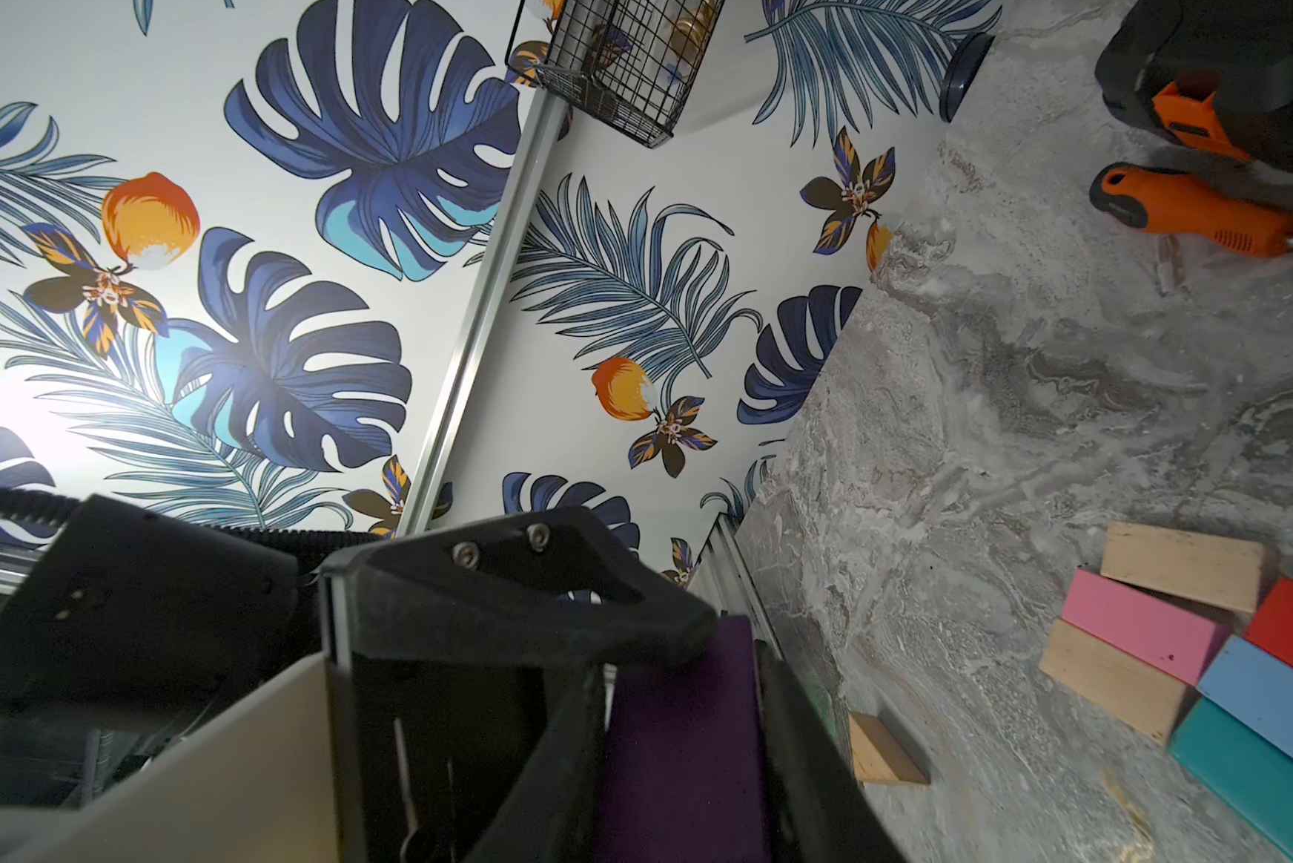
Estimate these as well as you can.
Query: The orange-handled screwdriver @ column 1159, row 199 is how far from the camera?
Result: ~28.7 cm
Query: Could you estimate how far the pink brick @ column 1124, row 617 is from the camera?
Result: ~25.3 cm
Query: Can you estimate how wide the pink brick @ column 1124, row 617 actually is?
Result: ~2.9 cm
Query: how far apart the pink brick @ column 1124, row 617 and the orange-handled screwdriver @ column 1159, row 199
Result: ~22.0 cm
